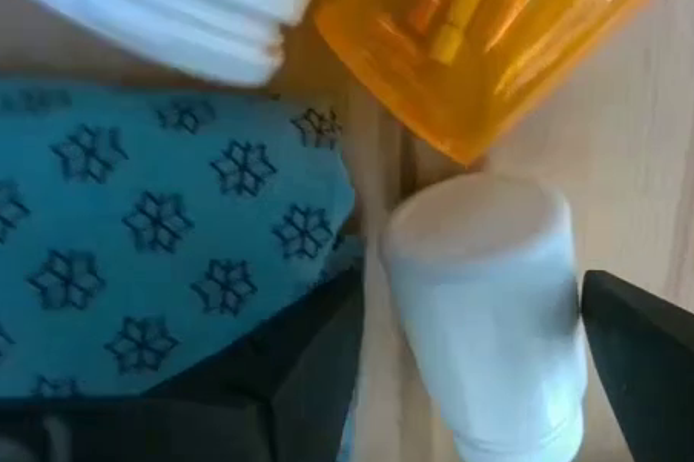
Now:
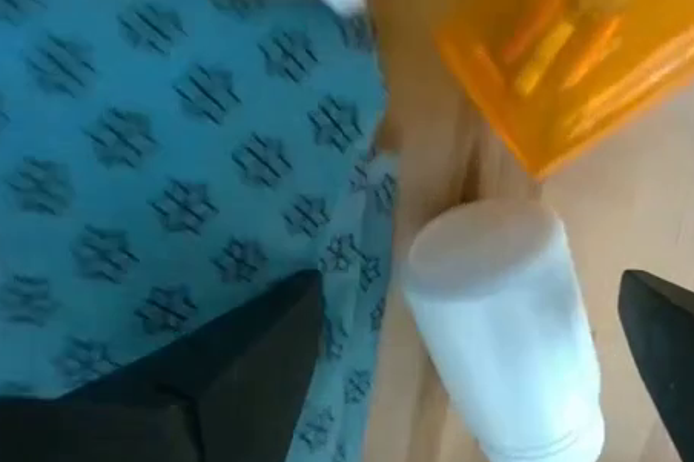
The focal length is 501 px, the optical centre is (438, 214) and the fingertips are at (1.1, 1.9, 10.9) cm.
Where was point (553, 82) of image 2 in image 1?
[476, 44]
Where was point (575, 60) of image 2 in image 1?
[496, 13]
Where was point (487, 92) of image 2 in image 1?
[397, 85]
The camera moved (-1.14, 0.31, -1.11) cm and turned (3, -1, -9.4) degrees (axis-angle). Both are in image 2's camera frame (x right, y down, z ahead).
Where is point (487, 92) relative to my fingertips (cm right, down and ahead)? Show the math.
Same point in image 1: (397, 85)
Lens distortion: small
With the camera's turn undone = (397, 85) rotated by (-3, 1, 9.4) degrees = (425, 108)
Disparity in x = 425 - 487 = -62 px
Pixels from centre = 425 - 438 = -13 px
Depth = (focal length × move right - pixels from centre × move ahead) / disparity = (501 × (-1.14) - (-13) × (-1.11)) / (-62) = (-571.14 - 14.43) / (-62) = -585.57 / (-62) = 9.4 cm
Right of the camera = (x - centre x) × depth / focal length = (487 - 438) × 9.4 / 501 = 0.9 cm
Down from the camera = (y - centre y) × depth / focal length = (92 - 214) × 9.4 / 501 = -2.3 cm
Offset = (right, down, depth) - fingertips = (0.9, -2.3, 9.4) - (1.1, 1.9, 10.9) = (-0.2, -4.2, -1.5) cm
Between the fingers? no
